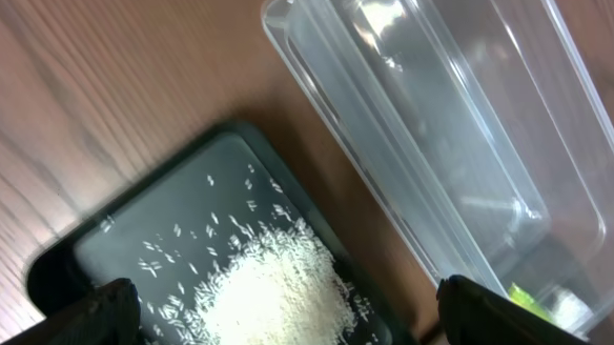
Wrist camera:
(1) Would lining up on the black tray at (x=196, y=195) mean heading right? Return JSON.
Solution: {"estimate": false}
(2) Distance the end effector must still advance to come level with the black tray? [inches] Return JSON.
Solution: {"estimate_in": 6.6}
